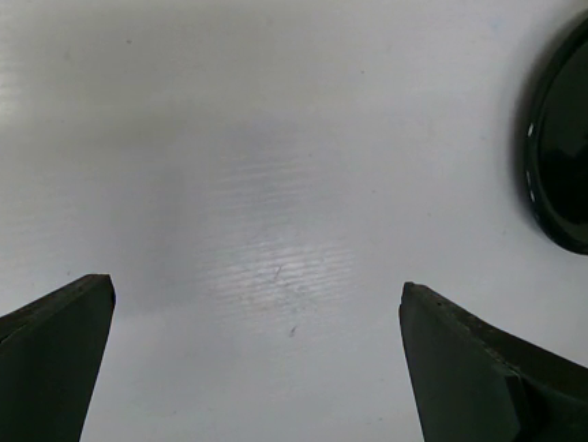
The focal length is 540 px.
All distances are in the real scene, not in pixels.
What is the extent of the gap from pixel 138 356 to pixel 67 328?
137 mm

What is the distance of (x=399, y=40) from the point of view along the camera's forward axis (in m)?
0.265

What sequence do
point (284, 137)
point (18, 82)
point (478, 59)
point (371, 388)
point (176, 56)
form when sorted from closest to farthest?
point (18, 82), point (176, 56), point (284, 137), point (478, 59), point (371, 388)

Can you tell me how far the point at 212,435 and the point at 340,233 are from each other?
0.125 metres

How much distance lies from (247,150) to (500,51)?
0.152 metres

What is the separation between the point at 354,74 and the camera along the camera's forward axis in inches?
10.21

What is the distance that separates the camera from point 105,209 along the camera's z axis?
22.5 centimetres

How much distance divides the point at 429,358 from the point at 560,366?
0.037 m

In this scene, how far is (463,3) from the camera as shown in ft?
0.904

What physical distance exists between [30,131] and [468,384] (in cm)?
18.5

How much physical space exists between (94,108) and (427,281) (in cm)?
20.2

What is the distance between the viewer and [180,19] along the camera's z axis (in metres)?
0.220

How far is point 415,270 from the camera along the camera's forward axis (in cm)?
30.5

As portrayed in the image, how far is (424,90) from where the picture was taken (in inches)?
10.97

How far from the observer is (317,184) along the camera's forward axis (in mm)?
266

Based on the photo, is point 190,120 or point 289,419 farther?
point 289,419

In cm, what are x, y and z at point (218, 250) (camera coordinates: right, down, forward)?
(-3.5, 1.4, 25.1)

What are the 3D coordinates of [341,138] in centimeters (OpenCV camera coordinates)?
(2.3, -4.0, 26.5)

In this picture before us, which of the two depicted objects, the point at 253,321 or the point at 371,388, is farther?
the point at 371,388

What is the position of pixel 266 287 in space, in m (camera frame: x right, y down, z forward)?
(-0.014, 0.033, 0.267)

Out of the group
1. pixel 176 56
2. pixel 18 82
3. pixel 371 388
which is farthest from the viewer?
pixel 371 388

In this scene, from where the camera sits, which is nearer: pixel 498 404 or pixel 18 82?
pixel 498 404

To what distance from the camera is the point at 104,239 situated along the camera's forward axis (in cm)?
22.8
